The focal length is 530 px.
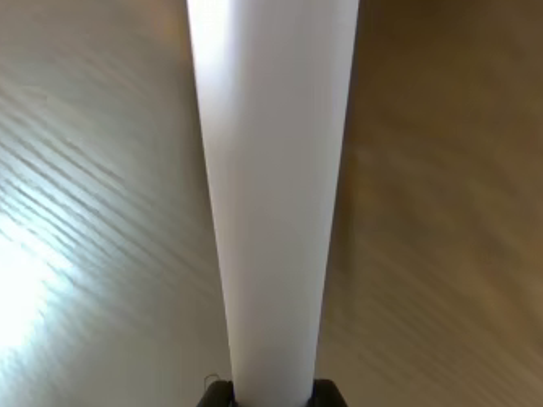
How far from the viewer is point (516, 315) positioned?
196 mm

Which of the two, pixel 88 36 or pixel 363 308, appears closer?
pixel 88 36

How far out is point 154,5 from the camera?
0.145 metres

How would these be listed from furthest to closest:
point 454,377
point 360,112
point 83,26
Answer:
point 454,377 > point 360,112 > point 83,26

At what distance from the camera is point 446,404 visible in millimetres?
202

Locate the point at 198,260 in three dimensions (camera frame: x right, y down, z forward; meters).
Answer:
(-0.023, 0.018, 0.167)

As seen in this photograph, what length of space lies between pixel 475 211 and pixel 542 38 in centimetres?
5.8

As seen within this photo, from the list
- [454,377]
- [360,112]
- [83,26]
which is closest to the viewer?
[83,26]

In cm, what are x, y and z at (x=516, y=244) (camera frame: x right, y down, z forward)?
(8.6, 1.4, 18.7)

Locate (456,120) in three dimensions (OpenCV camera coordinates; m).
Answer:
(0.059, -0.026, 0.170)

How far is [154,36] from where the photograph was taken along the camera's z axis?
5.80 inches

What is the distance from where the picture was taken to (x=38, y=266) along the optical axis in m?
0.159

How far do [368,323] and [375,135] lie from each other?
0.066m

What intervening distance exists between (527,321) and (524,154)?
65 millimetres

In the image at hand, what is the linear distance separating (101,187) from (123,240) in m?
0.018

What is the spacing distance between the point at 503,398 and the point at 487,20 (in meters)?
0.142

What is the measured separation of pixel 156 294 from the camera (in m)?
0.168

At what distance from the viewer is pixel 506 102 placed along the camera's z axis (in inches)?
6.75

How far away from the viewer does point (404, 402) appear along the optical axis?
198mm

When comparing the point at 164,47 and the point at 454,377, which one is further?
the point at 454,377

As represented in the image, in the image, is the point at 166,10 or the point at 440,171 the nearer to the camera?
the point at 166,10

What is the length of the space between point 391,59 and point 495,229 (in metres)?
0.071

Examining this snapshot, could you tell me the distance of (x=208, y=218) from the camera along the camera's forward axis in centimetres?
16.5
